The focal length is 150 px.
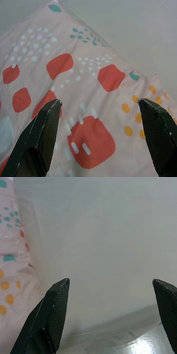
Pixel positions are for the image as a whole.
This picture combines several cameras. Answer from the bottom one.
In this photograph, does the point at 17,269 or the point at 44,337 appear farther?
the point at 17,269

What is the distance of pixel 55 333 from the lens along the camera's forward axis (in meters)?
0.081

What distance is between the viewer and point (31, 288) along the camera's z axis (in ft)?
1.008

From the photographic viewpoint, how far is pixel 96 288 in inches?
13.94

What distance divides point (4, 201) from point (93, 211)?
0.260m

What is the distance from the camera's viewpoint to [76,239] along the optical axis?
435 mm

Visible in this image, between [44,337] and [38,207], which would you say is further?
[38,207]

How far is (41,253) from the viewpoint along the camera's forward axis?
0.416 meters

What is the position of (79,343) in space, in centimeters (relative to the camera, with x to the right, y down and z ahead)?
(-1.9, 16.5, 32.1)

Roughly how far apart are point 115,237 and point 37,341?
15.23 inches

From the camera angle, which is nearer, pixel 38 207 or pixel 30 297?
pixel 30 297

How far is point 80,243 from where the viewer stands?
0.426 metres

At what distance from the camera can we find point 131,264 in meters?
0.376

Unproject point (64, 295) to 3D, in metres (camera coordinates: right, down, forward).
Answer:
(-0.016, 0.020, 0.103)

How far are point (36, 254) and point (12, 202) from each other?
0.600 feet

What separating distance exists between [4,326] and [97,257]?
0.245 m

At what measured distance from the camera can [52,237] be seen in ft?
1.464
